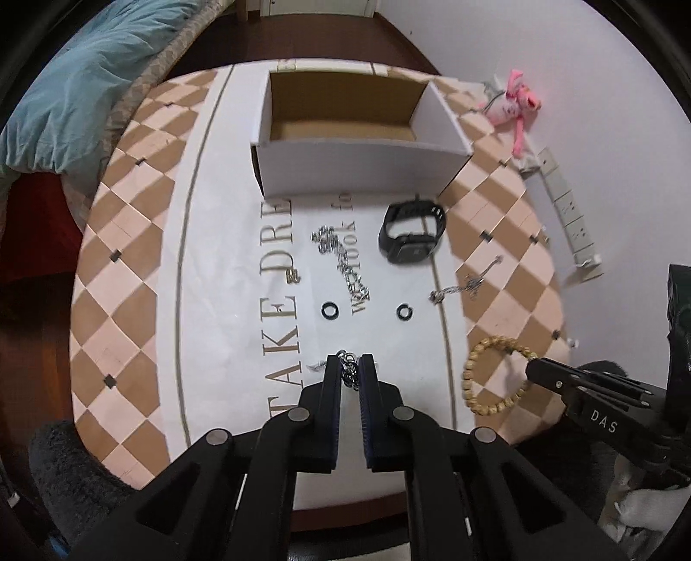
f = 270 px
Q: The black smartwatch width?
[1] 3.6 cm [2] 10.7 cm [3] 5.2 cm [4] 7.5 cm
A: [3]
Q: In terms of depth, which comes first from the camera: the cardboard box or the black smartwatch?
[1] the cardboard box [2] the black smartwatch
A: [2]
